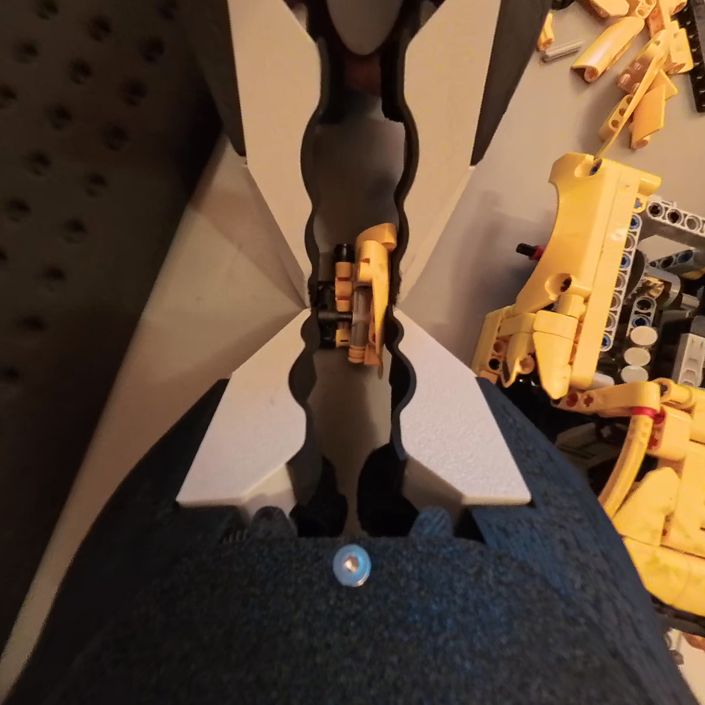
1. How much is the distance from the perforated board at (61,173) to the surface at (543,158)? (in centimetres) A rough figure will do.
23 centimetres
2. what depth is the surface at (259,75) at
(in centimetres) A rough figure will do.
9 centimetres
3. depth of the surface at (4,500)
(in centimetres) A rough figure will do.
13 centimetres
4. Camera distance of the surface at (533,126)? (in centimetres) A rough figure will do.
17 centimetres
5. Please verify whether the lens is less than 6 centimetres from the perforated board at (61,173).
No
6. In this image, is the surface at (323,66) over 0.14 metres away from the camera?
No
